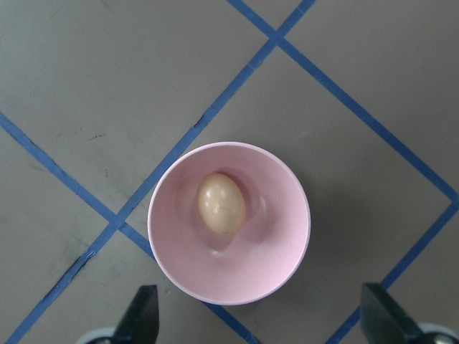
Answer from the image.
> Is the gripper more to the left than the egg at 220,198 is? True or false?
False
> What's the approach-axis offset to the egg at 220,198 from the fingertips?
14.3 cm
